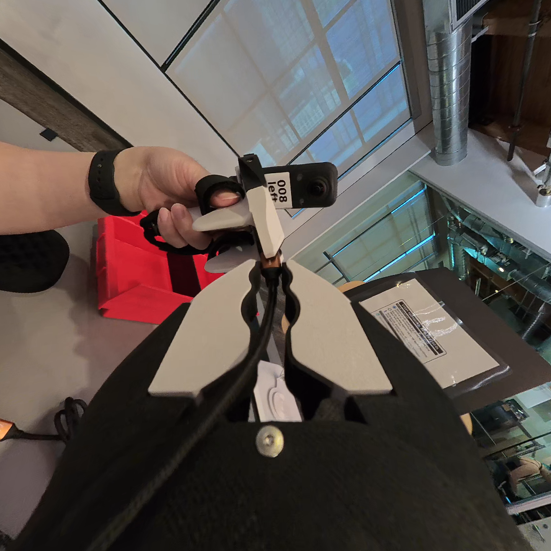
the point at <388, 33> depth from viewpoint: 246.5 cm
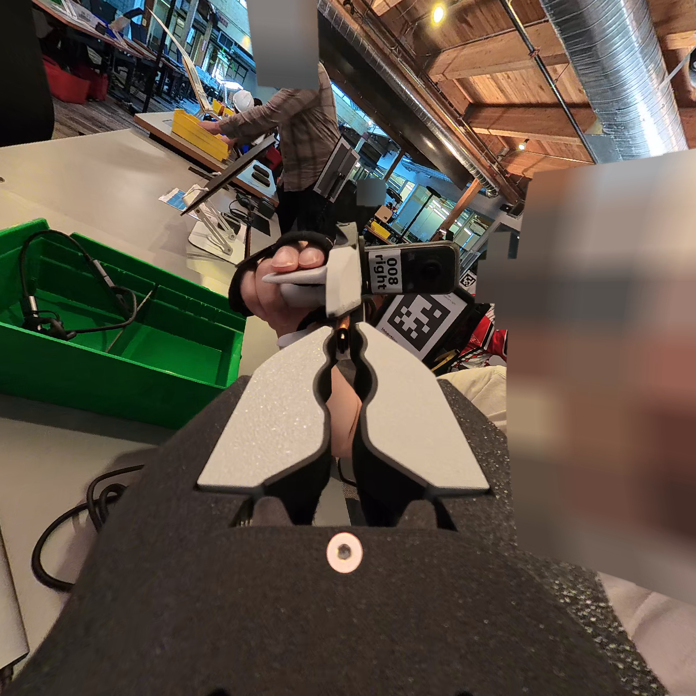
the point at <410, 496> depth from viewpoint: 6.5 cm
